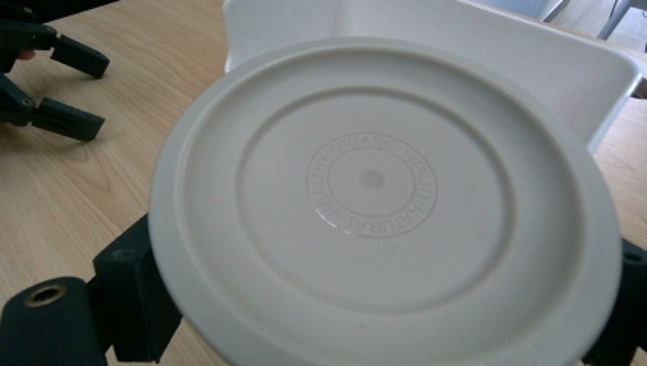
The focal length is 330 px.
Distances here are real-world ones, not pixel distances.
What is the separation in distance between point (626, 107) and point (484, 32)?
188 mm

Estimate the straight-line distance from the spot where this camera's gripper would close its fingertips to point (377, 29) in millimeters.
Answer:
230

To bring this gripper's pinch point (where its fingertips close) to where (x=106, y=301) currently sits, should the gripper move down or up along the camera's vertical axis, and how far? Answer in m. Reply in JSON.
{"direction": "down", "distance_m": 0.017}

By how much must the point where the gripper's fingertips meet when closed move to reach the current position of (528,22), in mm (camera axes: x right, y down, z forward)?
(125, -111, 101)

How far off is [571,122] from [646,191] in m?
0.091

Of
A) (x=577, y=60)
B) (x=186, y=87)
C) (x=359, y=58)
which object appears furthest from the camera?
(x=186, y=87)

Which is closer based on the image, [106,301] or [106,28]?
[106,301]

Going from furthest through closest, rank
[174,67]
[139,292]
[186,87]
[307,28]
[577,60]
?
1. [174,67]
2. [186,87]
3. [307,28]
4. [577,60]
5. [139,292]

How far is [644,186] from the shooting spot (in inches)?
9.65

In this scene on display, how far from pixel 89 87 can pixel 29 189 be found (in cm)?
12.6

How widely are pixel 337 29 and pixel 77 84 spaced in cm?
25.6

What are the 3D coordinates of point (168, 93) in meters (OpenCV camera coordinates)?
(-0.144, -0.083, 0.309)

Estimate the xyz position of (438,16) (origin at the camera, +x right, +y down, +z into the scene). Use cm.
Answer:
(8.7, -12.6, 24.9)

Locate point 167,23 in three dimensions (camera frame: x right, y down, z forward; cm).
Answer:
(-18.9, -19.3, 40.0)

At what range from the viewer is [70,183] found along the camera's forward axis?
0.781ft

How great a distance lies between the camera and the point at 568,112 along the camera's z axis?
217 millimetres

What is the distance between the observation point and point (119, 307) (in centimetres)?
6.5

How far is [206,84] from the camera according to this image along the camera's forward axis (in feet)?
1.044

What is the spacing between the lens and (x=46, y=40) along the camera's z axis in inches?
10.95

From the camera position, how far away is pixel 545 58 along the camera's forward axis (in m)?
0.214

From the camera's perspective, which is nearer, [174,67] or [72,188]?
[72,188]

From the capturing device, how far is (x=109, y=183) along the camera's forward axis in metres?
0.239

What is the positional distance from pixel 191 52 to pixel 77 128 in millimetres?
153

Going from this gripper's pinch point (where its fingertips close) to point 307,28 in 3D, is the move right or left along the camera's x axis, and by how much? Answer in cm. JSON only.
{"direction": "left", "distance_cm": 2.3}

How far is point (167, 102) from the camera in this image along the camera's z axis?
300mm

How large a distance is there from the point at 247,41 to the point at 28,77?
0.241 metres

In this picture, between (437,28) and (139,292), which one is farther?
(437,28)
